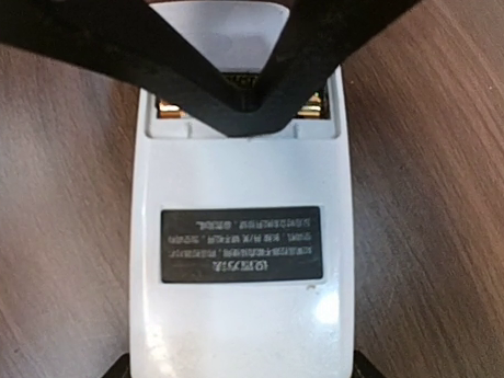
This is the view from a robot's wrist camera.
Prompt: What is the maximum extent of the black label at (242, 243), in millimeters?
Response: 36 mm

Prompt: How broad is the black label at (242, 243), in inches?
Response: 0.6 in

